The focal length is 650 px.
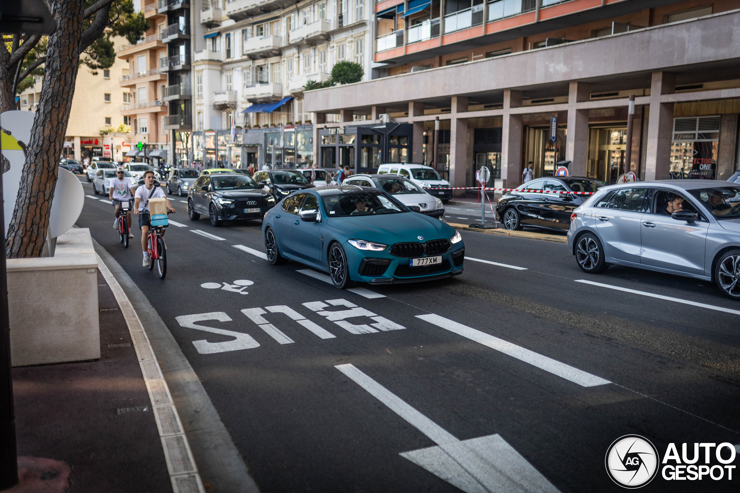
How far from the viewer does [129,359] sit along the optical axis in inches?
229

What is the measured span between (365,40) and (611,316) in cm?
3793

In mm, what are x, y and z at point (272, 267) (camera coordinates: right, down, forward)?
(-1748, 372, 11680)

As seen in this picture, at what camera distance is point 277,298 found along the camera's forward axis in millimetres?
8930

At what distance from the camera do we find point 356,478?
3.80m

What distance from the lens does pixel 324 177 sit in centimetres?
3228

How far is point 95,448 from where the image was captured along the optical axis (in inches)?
158

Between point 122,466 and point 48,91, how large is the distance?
16.4ft

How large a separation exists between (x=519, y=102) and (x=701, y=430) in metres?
27.0

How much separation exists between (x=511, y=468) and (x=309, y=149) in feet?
133

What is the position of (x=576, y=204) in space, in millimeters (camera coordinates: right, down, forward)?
(5018, -1018, 15883)

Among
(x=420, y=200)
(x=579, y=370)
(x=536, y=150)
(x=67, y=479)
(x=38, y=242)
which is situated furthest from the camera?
(x=536, y=150)

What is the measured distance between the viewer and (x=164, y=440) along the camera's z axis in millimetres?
4148

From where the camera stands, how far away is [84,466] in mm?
3791

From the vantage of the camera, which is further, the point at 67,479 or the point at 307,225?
the point at 307,225

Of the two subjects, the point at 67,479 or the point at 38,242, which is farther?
the point at 38,242

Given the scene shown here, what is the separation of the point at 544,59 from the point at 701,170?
301 inches

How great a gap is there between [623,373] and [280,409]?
115 inches

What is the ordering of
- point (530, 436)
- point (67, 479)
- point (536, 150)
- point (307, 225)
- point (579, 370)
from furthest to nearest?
1. point (536, 150)
2. point (307, 225)
3. point (579, 370)
4. point (530, 436)
5. point (67, 479)

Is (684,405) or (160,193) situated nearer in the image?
(684,405)

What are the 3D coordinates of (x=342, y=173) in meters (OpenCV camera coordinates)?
(-1.39, -3.63, 32.47)

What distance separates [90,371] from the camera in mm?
5508

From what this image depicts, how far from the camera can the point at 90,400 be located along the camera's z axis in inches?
190
